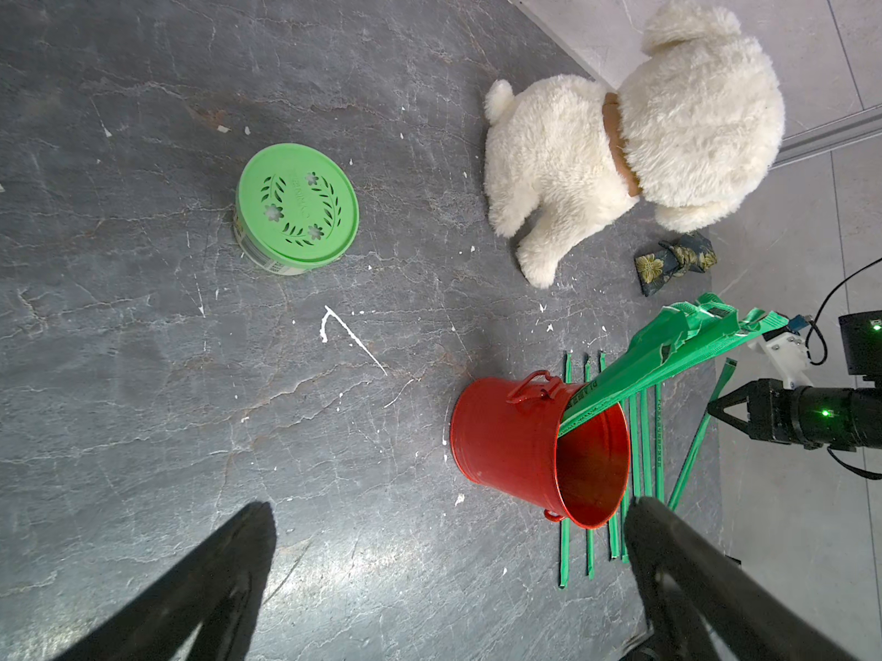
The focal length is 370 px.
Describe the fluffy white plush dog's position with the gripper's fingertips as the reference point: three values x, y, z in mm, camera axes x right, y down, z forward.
(171, -187, 163)
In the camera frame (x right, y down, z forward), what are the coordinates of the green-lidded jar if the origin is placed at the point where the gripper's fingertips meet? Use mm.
(-89, -113, 118)
